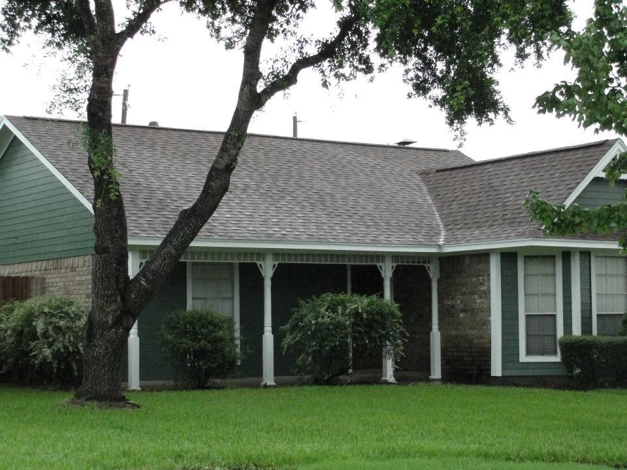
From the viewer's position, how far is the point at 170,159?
20.8 m

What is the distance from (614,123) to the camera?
10.7 metres

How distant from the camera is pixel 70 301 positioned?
1761cm

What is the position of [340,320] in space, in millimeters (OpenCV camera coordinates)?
(499, 1570, 17828)

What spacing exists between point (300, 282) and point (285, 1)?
661 centimetres

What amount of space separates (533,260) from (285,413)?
7.68m

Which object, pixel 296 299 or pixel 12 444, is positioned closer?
pixel 12 444

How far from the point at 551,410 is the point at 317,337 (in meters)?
5.28

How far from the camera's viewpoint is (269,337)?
18578 mm

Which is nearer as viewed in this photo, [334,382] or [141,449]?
[141,449]

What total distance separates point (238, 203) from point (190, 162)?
2.04 meters

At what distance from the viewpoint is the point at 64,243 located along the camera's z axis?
1889 centimetres

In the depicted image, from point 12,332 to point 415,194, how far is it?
9.73m

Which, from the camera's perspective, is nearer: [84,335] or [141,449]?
[141,449]

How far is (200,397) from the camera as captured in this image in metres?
15.6

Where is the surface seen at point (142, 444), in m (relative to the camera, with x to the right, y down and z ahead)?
(-1.81, 2.20, 10.20)

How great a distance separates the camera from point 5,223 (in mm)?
21172

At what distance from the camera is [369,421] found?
490 inches

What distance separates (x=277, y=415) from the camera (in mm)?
13023

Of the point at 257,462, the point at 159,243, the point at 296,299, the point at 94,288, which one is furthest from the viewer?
the point at 296,299

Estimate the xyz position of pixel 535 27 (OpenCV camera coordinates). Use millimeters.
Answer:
(3376, -3148, 14695)

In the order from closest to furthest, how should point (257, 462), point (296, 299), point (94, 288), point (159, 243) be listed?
point (257, 462) < point (94, 288) < point (159, 243) < point (296, 299)

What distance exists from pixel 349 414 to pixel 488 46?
5950 mm
